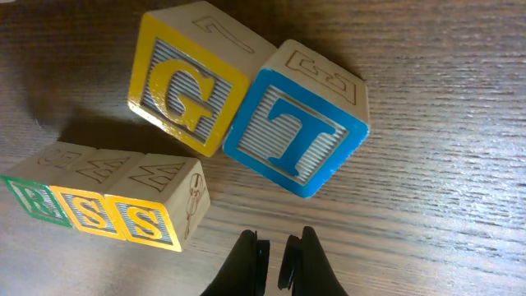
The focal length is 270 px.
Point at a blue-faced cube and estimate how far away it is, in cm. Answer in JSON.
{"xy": [300, 127], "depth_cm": 6.7}
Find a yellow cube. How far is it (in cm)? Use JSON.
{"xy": [201, 54], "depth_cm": 6.3}
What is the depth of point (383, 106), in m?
0.09
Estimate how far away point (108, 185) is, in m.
0.11
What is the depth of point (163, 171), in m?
0.12
